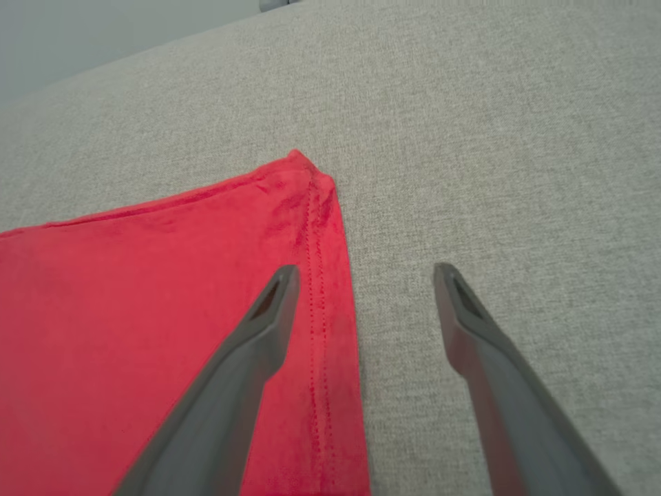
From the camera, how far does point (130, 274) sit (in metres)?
0.180

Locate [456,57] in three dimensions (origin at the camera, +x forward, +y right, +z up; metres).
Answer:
(0.190, 0.072, 0.110)

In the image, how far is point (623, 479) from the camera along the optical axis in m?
0.097

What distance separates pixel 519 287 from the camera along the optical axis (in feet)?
0.417

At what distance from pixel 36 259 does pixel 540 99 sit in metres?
0.292

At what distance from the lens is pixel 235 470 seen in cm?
6.6

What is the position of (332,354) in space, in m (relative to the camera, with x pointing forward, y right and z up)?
(0.135, 0.001, -0.042)

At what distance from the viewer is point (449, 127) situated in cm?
16.7

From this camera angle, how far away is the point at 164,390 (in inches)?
5.85

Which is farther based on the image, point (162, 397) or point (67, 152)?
point (67, 152)

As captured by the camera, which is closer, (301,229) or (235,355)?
(235,355)

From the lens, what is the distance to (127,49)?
65.8 cm

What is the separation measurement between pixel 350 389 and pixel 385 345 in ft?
0.070

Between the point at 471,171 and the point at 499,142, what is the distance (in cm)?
2.1

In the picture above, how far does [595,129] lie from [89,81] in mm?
396

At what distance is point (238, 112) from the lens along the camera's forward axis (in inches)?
8.57

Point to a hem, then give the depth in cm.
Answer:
(322, 313), 14.3 cm

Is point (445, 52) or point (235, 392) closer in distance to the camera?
point (235, 392)
